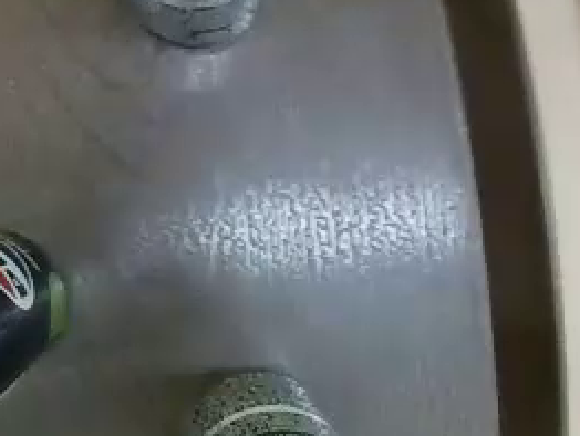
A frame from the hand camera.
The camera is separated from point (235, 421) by 0.217 m.
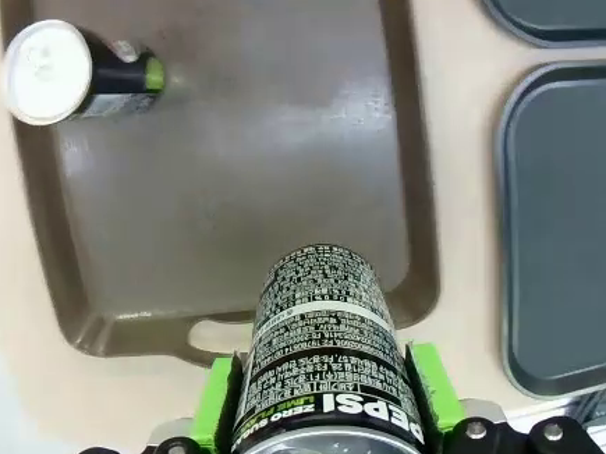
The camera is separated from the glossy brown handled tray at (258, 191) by 0.349 m.
